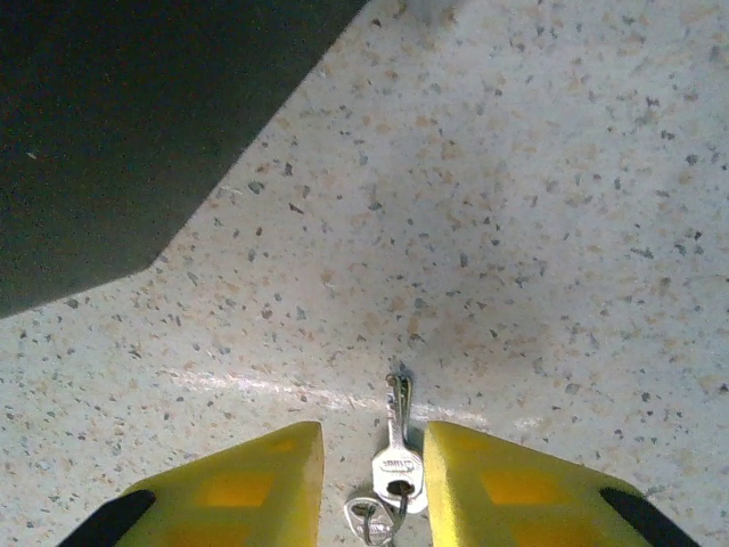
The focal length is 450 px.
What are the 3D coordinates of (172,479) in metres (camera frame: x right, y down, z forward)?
(-0.029, 0.031, 0.067)

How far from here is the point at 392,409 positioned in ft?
0.41

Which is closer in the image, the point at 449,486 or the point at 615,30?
the point at 449,486

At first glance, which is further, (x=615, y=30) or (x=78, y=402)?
(x=78, y=402)

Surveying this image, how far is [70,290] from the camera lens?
0.316 ft

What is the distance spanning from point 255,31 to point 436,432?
0.08 metres

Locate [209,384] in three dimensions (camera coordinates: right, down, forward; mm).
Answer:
(-47, 32, 134)

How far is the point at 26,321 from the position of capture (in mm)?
140

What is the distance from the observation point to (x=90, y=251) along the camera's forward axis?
0.09 meters

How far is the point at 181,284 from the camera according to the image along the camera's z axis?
0.13m

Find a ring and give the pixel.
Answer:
(370, 519)

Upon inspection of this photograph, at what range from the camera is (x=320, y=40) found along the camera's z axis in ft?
0.33

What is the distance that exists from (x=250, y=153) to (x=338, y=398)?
0.07 metres

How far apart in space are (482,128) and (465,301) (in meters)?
0.04

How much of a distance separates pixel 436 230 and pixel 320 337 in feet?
0.14

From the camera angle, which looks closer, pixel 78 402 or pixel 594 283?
pixel 594 283

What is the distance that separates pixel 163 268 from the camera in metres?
0.13

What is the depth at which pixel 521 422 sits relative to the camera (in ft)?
0.40
